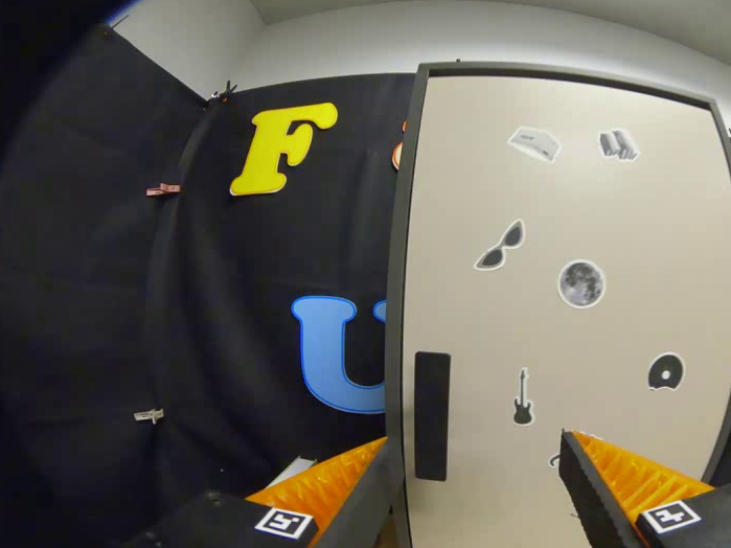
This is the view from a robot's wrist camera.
Camera distance of the dark handle? Around 11.3 inches.
What's the depth to the surface at (486, 291)? Approximately 11.1 inches.
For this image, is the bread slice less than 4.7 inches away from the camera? There isn't a bread slice in this view.
